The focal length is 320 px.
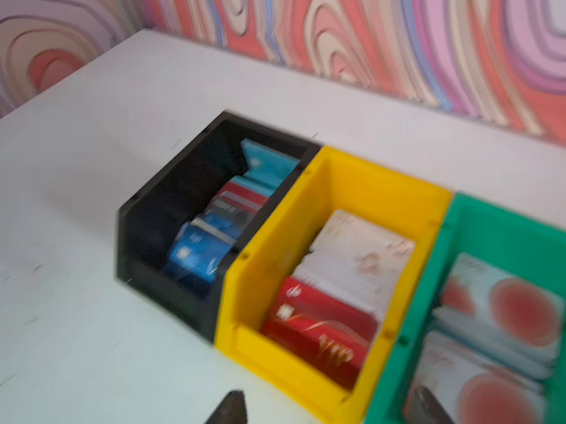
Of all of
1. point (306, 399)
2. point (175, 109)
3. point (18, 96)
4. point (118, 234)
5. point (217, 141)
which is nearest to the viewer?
point (306, 399)

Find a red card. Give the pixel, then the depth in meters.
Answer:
(319, 334), 0.260 meters

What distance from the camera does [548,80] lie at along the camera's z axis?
34.2 centimetres

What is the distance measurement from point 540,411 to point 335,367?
0.15 meters

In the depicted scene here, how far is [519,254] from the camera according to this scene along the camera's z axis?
0.23 meters

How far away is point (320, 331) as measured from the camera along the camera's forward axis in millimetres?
261

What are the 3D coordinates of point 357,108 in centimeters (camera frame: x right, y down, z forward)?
(10.7, -13.7, 44.7)

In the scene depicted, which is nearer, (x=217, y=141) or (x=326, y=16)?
(x=217, y=141)

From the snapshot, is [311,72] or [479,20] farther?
[311,72]

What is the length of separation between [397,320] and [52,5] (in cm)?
75.3

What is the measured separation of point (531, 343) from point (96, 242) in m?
0.43

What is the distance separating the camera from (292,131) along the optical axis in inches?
17.36

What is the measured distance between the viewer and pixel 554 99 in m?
0.35

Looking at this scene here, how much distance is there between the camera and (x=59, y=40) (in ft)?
2.15

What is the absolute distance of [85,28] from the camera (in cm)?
67.7

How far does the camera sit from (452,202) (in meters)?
0.23

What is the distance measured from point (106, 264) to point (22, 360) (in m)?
0.10

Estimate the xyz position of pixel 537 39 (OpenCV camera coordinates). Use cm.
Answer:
(28.5, -18.1, 32.7)
